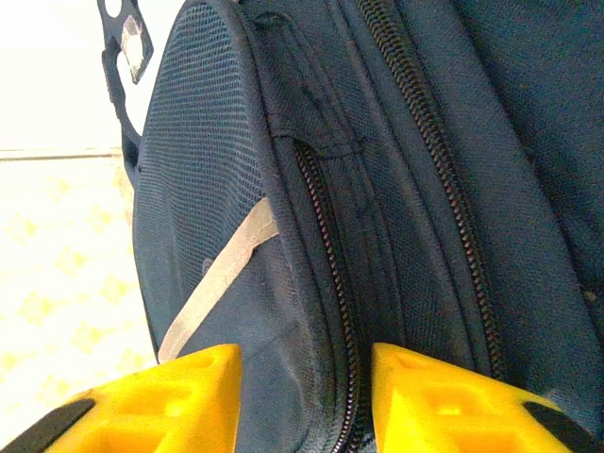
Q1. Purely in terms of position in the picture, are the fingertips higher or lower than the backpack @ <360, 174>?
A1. lower

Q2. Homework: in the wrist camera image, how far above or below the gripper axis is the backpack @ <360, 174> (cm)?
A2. 4.4 centimetres up

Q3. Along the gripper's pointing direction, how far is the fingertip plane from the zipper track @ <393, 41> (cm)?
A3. 2.9 centimetres

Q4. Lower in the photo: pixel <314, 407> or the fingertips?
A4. pixel <314, 407>

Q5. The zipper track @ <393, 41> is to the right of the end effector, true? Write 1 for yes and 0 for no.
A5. 1

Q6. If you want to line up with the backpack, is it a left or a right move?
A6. right

